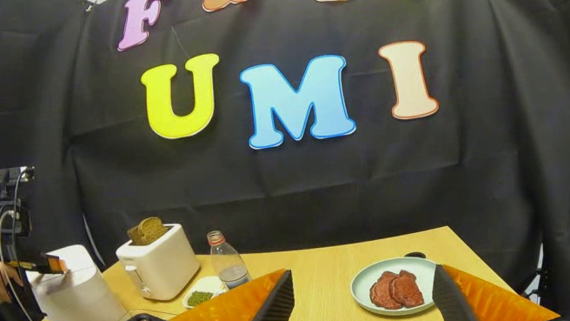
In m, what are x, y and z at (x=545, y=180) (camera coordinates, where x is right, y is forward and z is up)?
(0.685, 0.510, -0.069)

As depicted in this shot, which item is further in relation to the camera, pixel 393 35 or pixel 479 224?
pixel 393 35

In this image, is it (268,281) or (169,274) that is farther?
(169,274)

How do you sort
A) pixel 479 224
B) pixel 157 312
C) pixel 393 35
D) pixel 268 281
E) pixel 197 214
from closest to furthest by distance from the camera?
pixel 268 281 < pixel 157 312 < pixel 479 224 < pixel 393 35 < pixel 197 214

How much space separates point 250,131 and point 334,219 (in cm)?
40.9

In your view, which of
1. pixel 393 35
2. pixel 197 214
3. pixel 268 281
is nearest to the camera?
pixel 268 281

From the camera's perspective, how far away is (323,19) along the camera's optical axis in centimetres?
84.7

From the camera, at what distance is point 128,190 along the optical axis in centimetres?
100.2

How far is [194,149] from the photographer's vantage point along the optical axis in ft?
3.070

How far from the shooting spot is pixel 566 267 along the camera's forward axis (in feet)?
1.316

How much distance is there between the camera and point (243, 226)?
0.919 m

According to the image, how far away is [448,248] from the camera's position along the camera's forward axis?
54.9cm

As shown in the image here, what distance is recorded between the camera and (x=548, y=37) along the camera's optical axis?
463mm

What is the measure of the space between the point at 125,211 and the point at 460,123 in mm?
1319

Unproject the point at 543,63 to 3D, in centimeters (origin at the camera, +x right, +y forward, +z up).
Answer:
(71.8, 50.2, 32.8)

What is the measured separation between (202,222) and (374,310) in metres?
0.700

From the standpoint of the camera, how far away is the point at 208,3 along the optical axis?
91.3cm

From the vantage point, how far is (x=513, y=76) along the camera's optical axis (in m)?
0.610

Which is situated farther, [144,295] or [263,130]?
[263,130]

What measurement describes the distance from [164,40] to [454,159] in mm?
1165

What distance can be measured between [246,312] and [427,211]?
32.71 inches

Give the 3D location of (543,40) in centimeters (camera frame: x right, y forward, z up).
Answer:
(72.8, 48.6, 42.0)

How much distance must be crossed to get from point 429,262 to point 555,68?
27.76 inches
